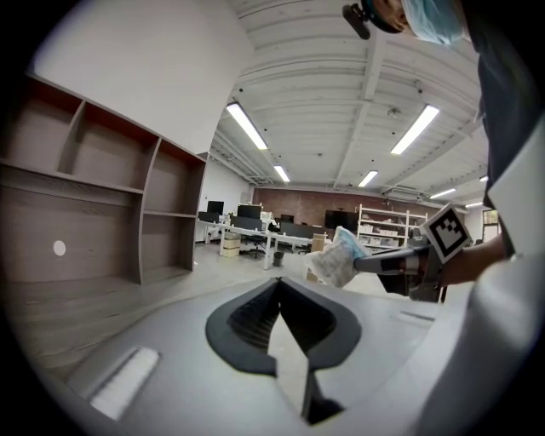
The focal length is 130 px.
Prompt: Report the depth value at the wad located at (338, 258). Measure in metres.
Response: 0.21 m

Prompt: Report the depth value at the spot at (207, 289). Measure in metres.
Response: 0.43 m

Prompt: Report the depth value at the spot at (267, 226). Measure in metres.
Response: 2.57 m

